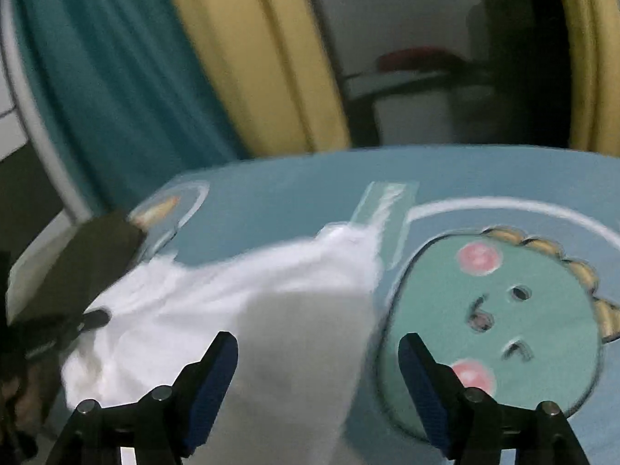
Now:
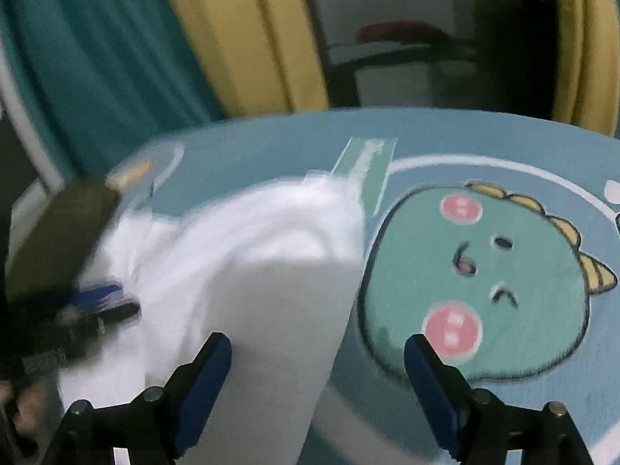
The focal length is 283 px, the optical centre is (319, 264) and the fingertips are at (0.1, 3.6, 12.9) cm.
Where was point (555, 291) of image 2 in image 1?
[568, 341]
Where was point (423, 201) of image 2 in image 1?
[441, 252]
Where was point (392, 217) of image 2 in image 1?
[411, 270]
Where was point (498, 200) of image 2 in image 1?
[515, 247]
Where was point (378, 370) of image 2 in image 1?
[393, 430]
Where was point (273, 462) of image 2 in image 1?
out of view
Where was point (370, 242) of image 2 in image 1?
[389, 296]
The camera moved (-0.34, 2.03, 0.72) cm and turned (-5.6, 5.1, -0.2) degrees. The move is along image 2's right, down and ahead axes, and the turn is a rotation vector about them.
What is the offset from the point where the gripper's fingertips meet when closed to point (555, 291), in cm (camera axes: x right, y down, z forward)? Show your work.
In image 1: (568, 341)
Lens distortion: too large to triangulate
Depth ≈ 13.6 cm
Right of the camera ≈ 15.5 cm
Down from the camera ≈ 1.8 cm
Offset = (right, down, depth) - fingertips = (15.5, 1.8, 13.6) - (0.1, 3.6, 12.9) = (15.4, -1.8, 0.7) cm
Between the fingers? no
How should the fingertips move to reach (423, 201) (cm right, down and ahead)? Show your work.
In image 1: (441, 252)
Lens distortion: too large to triangulate
Depth ≈ 22.4 cm
Right of the camera ≈ 8.8 cm
Down from the camera ≈ -5.4 cm
Offset = (right, down, depth) - fingertips = (8.8, -5.4, 22.4) - (0.1, 3.6, 12.9) = (8.7, -9.0, 9.5) cm
Between the fingers? no
